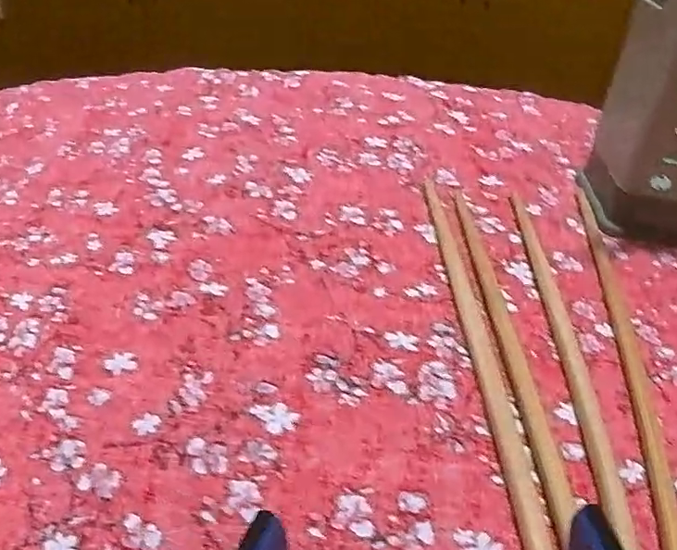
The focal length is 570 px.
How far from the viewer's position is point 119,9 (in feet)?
3.983

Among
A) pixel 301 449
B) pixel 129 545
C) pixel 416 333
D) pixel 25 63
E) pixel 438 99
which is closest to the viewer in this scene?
pixel 129 545

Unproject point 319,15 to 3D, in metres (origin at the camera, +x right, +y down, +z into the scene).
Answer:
(-0.061, -0.608, 1.242)

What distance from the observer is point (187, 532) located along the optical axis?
0.444 ft

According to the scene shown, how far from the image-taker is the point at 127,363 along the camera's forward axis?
6.98 inches

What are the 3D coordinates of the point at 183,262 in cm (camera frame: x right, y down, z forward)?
(-6.0, -0.6, 21.6)

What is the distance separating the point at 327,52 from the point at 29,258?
121.0cm

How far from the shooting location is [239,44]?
4.238 feet

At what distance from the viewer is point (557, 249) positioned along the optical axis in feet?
0.755

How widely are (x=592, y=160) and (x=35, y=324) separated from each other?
25.9 centimetres

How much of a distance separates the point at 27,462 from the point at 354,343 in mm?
112

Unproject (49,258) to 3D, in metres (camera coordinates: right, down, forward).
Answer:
(-0.121, -0.011, 0.219)

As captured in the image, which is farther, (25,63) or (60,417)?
(25,63)

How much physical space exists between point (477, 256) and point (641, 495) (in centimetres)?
11.0

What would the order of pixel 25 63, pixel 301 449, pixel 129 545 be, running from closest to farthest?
1. pixel 129 545
2. pixel 301 449
3. pixel 25 63

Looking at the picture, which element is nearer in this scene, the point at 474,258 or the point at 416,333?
the point at 416,333

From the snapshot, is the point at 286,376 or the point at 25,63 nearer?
the point at 286,376

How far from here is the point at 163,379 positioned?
173 mm

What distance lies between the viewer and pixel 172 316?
7.62 inches

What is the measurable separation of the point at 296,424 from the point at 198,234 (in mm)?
101

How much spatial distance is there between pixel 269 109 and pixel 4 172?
15.3 cm

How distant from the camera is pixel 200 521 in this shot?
138 mm

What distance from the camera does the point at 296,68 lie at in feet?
4.378
